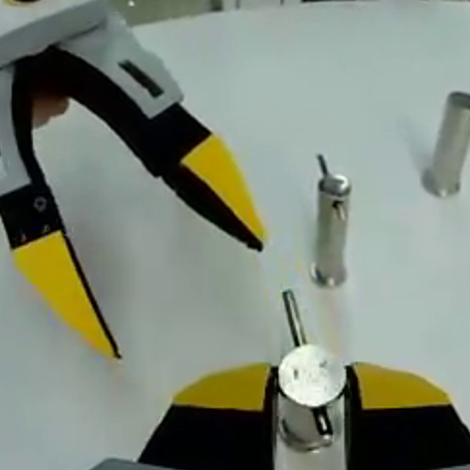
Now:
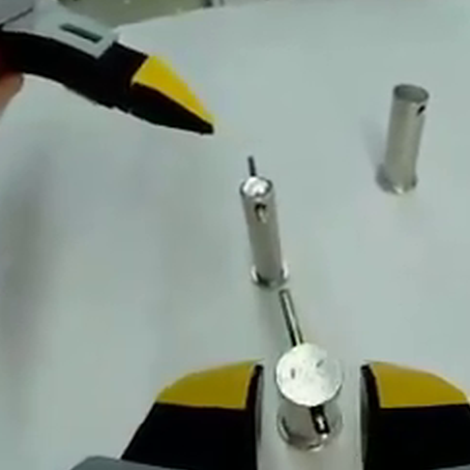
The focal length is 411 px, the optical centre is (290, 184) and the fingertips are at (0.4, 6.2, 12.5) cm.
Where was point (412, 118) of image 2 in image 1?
[464, 125]
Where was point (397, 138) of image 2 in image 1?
[447, 144]
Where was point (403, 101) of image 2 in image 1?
[457, 108]
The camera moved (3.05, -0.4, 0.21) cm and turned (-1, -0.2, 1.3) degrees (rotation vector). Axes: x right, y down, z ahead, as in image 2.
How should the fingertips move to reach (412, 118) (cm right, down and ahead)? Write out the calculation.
Same point in image 1: (464, 125)
Lens distortion: too large to triangulate
Estimated depth ≈ 20.9 cm
Right of the camera ≈ 6.4 cm
Down from the camera ≈ -3.5 cm
From the fingertips = (right, down, depth) − fingertips = (6.4, -3.5, 20.9) − (0.4, 6.2, 12.5) = (6.0, -9.7, 8.4) cm
Would the fingertips close on that exact spot? no
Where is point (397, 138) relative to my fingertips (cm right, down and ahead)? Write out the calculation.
Same point in image 1: (447, 144)
Lens distortion: too large to triangulate
Estimated depth ≈ 22.2 cm
Right of the camera ≈ 5.9 cm
Down from the camera ≈ -2.6 cm
From the fingertips = (right, down, depth) − fingertips = (5.9, -2.6, 22.2) − (0.4, 6.2, 12.5) = (5.5, -8.8, 9.7) cm
Would the fingertips close on that exact spot? no
